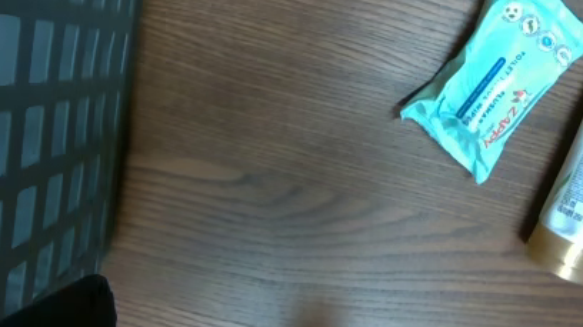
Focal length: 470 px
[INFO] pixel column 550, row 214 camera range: 30.1 cm
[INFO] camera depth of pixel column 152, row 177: 36.8 cm
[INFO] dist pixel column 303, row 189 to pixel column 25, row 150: 18.9 cm
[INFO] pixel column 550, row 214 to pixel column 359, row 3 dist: 19.9 cm
